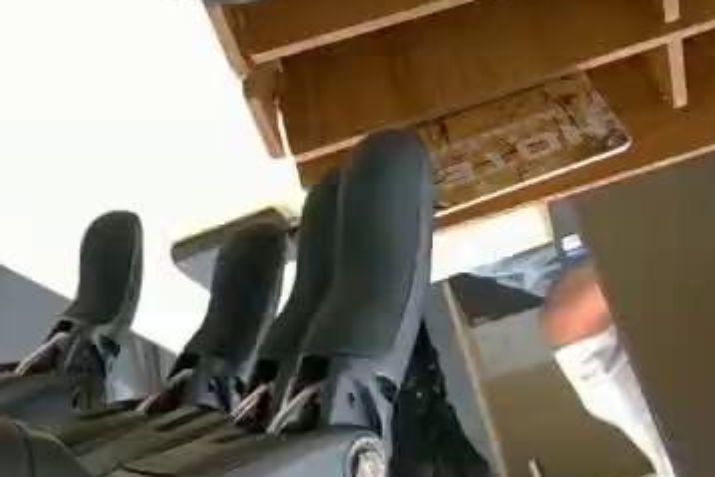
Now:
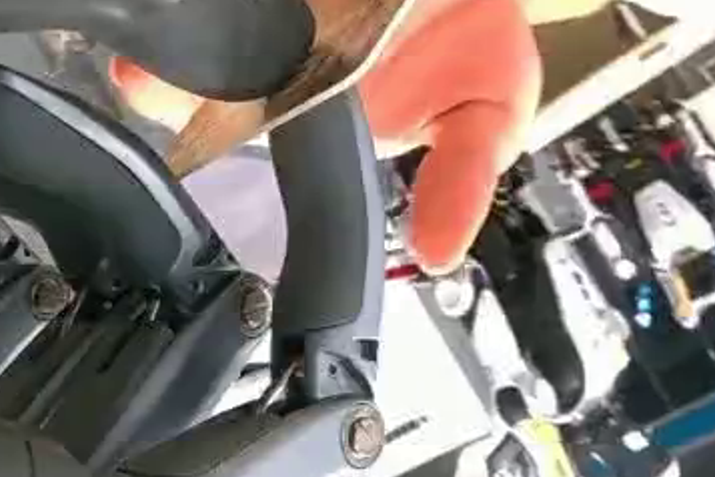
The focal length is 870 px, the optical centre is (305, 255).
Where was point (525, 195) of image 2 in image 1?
out of view
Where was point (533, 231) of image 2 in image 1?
out of view
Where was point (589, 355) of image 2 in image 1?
out of view
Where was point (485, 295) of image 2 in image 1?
out of view
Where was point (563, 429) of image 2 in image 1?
out of view
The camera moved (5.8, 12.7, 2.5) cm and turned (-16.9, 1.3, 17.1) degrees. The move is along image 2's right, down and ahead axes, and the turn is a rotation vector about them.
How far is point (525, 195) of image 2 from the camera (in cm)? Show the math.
Match in image 1: out of view, so can't triangulate
Depth by eye ≈ 209.3 cm
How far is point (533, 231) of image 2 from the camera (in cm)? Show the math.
Match in image 1: out of view, so can't triangulate
Depth by eye ≈ 204.6 cm
